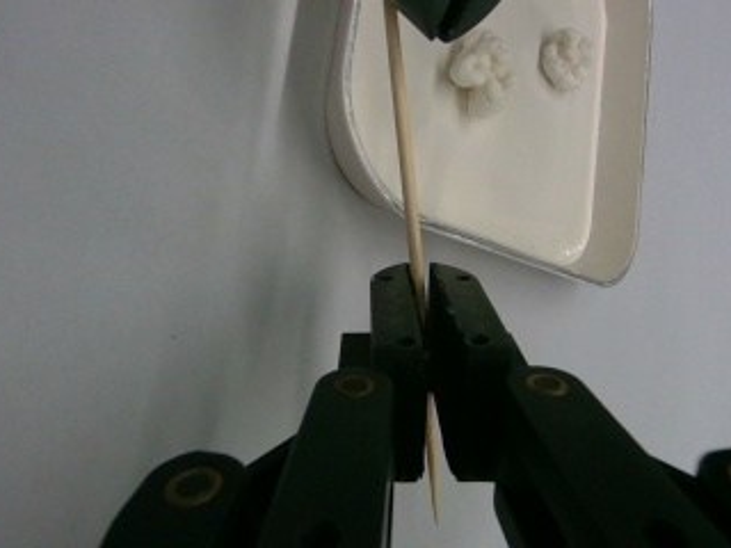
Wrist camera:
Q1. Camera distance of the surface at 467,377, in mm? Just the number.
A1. 72

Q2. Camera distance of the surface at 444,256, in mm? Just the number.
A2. 157

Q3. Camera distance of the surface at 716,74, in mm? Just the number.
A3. 324

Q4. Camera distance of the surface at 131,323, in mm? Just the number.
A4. 99

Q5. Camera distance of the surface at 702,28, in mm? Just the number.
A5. 309

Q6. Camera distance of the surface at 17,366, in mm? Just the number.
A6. 88

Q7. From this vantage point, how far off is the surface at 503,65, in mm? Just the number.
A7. 150

